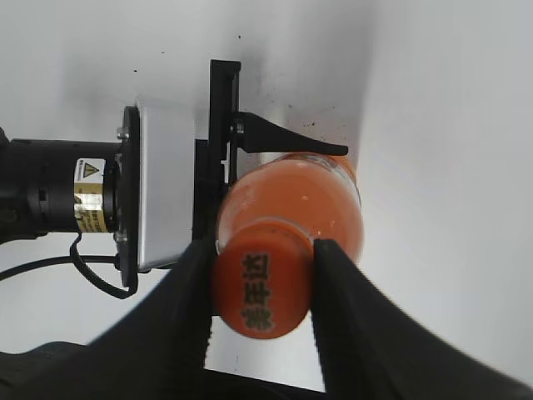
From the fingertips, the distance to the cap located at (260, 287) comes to 15 millimeters.
